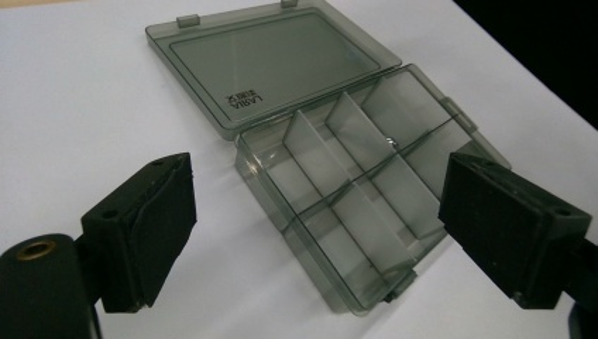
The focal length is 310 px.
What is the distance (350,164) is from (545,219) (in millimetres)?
198

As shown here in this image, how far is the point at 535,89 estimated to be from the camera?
0.434m

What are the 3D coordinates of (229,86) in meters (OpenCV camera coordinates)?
(-0.056, -0.066, 0.246)

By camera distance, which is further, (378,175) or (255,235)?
(378,175)

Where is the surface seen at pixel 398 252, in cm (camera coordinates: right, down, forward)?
(6.4, 5.3, 19.6)

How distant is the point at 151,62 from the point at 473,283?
0.317 m

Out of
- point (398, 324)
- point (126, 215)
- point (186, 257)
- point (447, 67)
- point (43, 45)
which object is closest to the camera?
point (126, 215)

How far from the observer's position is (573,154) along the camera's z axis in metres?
0.382

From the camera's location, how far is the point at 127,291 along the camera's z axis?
0.068 m

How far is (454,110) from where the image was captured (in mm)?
274

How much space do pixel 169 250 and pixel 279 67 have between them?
242 mm

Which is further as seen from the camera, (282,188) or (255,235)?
(282,188)

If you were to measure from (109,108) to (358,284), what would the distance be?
219 millimetres

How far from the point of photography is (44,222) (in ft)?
0.573

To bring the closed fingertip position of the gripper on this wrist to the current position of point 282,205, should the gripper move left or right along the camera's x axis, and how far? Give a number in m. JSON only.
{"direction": "left", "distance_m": 0.020}

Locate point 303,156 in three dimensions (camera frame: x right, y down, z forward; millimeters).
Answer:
(4, -10, 235)

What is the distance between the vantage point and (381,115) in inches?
11.12

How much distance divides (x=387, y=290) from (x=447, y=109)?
17.9 cm

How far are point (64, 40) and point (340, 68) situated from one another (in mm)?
242

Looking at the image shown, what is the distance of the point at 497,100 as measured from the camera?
15.21 inches

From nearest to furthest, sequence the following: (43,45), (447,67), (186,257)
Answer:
(186,257) < (43,45) < (447,67)

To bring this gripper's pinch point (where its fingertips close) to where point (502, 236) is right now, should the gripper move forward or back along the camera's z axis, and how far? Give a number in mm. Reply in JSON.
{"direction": "back", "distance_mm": 35}

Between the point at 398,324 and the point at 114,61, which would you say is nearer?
the point at 398,324

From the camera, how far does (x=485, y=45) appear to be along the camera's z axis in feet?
1.483

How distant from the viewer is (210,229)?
20.2 cm

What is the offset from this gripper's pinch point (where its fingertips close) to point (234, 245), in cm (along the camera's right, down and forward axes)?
(-5.2, 4.8, 9.0)

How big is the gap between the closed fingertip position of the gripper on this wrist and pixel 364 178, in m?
0.129
